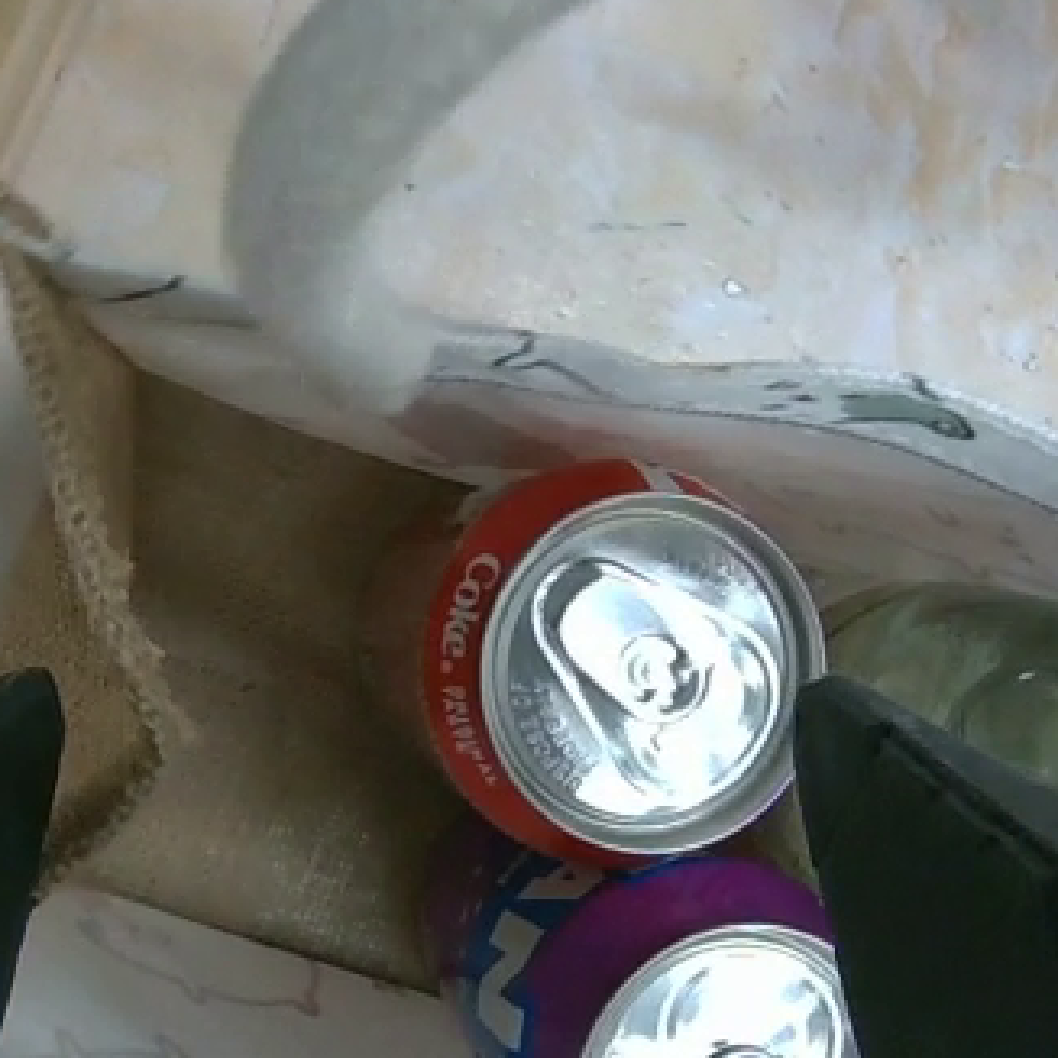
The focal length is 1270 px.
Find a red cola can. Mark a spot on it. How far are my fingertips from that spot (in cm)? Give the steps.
Where the fingertips would meet: at (429, 711), depth ≈ 14.9 cm
Red cola can: at (593, 642), depth ≈ 18.6 cm
Forward = object depth - fingertip depth = 18.6 - 14.9 = 3.7 cm
Right of the fingertips ≈ 2.4 cm
Down from the fingertips ≈ -0.5 cm
Distance = sqrt(forward^2 + right^2 + down^2) = sqrt(3.7^2 + 2.4^2 + (-0.5)^2) = 4.4 cm
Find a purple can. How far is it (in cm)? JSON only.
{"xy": [651, 1014], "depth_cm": 18.8}
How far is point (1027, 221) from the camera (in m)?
0.325
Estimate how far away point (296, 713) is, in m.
0.292
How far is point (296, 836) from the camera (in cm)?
29.1
